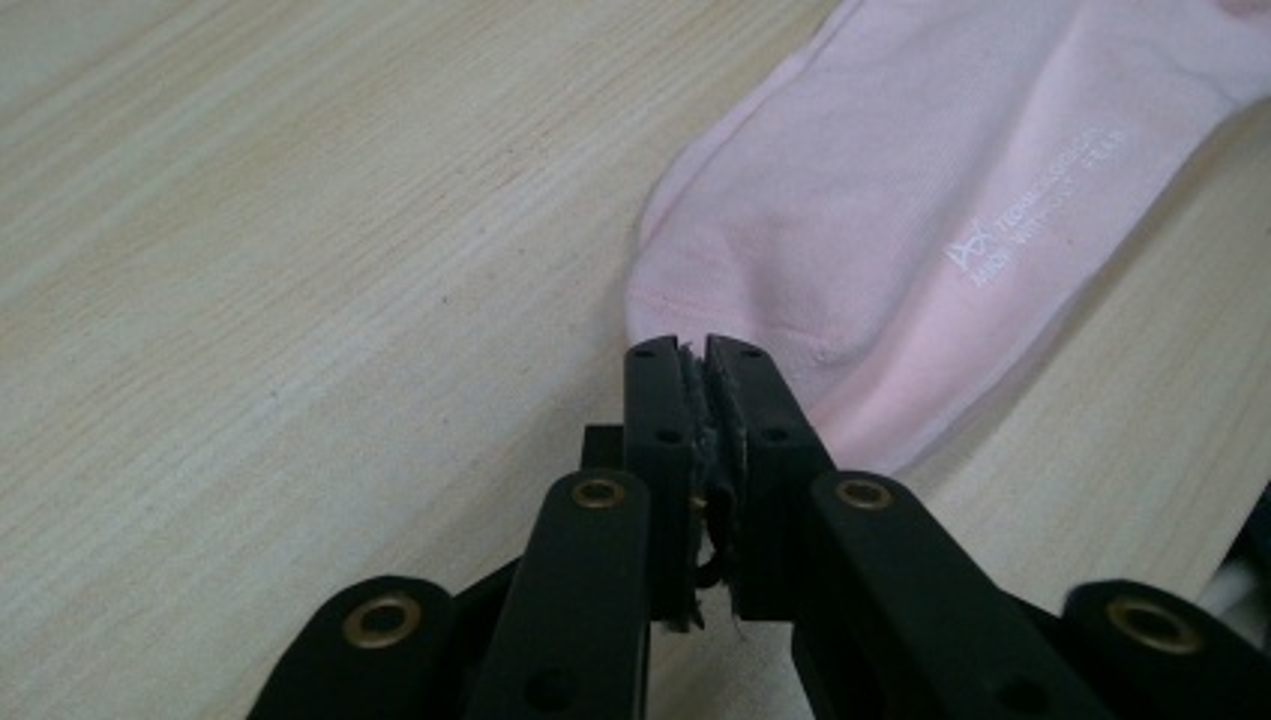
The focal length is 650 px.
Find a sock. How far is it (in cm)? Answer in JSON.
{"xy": [885, 223], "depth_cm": 11.4}
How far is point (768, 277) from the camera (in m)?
0.111
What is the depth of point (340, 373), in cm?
11.8
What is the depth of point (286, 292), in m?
0.122
